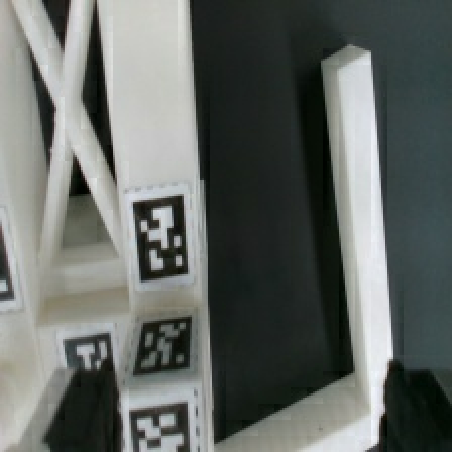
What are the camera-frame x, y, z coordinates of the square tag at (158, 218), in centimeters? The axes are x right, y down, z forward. (-3.0, -0.1, 13.3)
